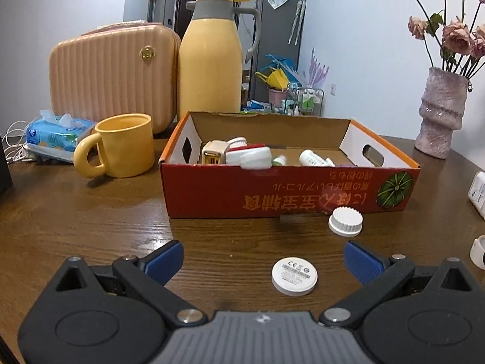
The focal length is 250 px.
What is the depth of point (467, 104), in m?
0.622
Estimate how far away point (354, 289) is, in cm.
20.8
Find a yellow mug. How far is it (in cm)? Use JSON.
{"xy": [122, 146], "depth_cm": 32.1}
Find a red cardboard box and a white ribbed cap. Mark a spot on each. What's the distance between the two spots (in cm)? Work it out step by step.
Red cardboard box: pixel (289, 188), depth ≈ 27.5 cm
White ribbed cap: pixel (345, 221), depth ≈ 27.6 cm
Difference in the image plane ≈ 7.6 cm
Depth difference = 27.6 - 27.5 = 0.1 cm
Distance = sqrt(difference in the image plane^2 + depth difference^2) = sqrt(7.6^2 + 0.1^2) = 7.6 cm
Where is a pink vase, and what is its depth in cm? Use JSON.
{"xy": [441, 112], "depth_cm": 52.1}
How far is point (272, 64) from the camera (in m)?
2.645
